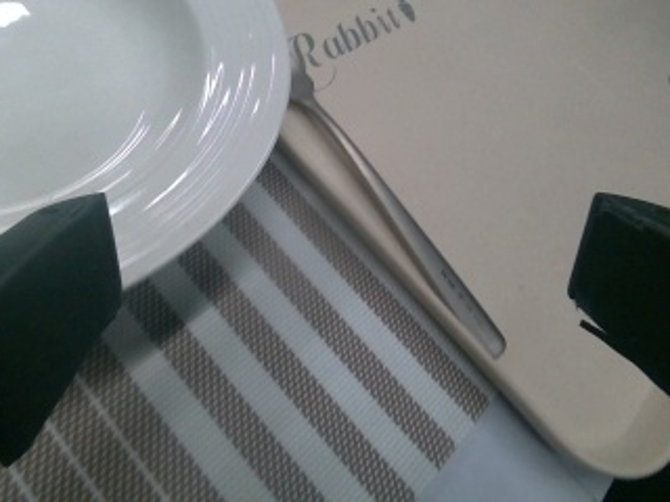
- What's the distance from my viewpoint to the spot at pixel (317, 354), in mm?
- about 159 mm
- What's the distance from my viewpoint to the spot at pixel (629, 371), in mm?
- about 194 mm
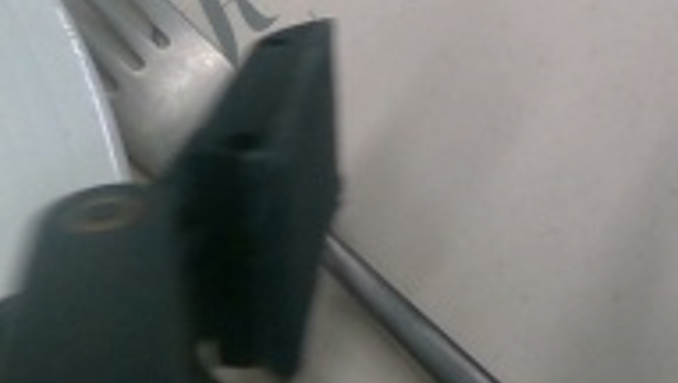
- What's the distance from my viewpoint to the spot at pixel (55, 218), in mm?
- about 82 mm
- What's the distance from my viewpoint to the spot at pixel (33, 154), in mm?
- about 108 mm
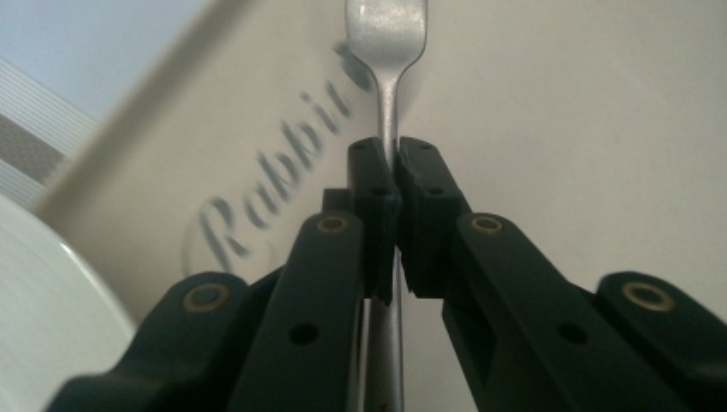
- What's the distance from my viewpoint to the spot at pixel (126, 289), in mm?
- about 118 mm
- What's the distance from my viewpoint to the spot at pixel (38, 330), in mm?
- about 89 mm
